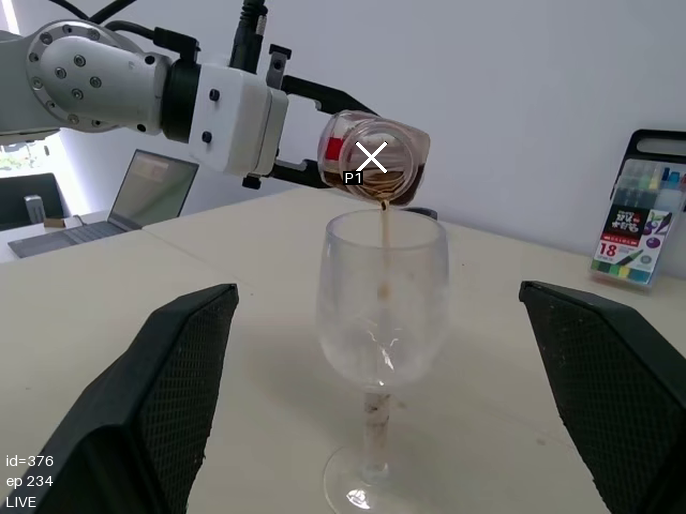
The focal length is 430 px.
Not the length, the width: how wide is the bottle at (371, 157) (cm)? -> 5.4 centimetres
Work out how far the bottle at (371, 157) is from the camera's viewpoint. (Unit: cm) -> 20.6 centimetres
